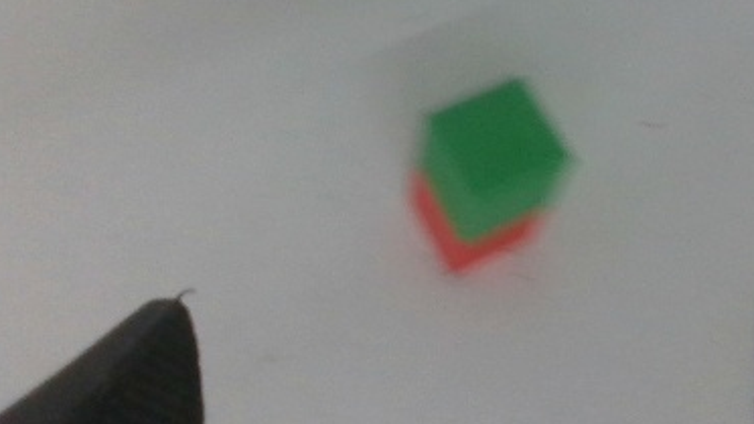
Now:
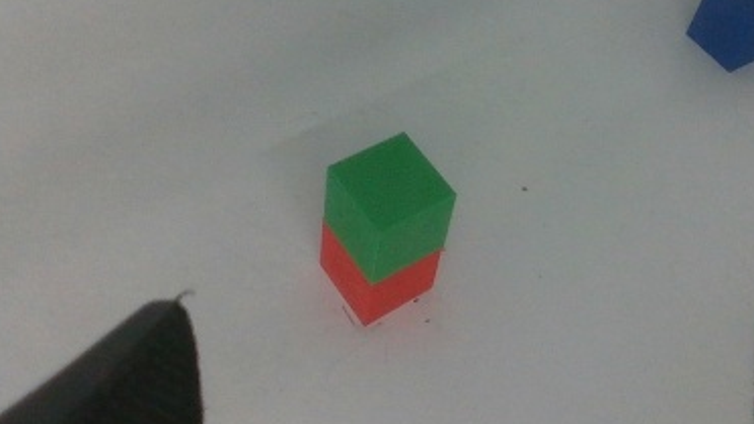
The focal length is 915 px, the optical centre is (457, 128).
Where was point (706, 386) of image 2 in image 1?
out of view
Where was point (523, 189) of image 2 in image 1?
[653, 127]
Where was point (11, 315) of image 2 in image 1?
[74, 234]
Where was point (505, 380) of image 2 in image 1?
[612, 359]
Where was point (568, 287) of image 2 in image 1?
[696, 251]
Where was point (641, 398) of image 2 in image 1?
out of view
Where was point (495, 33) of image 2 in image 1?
out of view
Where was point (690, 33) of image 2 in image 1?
out of view
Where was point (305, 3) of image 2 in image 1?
out of view
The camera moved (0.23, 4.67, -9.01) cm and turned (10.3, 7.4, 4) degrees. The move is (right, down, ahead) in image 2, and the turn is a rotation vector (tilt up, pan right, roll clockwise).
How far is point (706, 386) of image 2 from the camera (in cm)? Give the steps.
Match in image 1: out of view, so can't triangulate
Depth: about 53.2 cm
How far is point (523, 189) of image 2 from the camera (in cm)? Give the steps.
Match in image 1: (653, 127)
Lens distortion: small
Corrected for the turn = (653, 127) rotated by (-10.3, -7.4, -4) degrees = (539, 282)
Disparity in y = 282 - 189 = 93 px
Pixels from centre = 282 - 128 = 154 px
Depth = (focal length * move down - pixels from centre * move ahead) / disparity = (915 * 4.67 - 154 * (-9.01)) / 93 = (4273.05 - (-1387.54)) / 93 = 5660.59 / 93 = 60.9 cm
